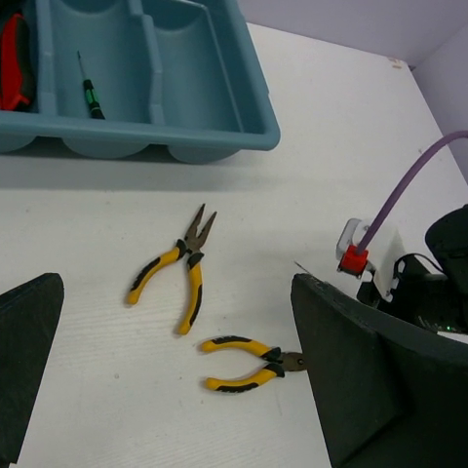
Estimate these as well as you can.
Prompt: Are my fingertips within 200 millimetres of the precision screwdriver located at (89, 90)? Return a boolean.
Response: false

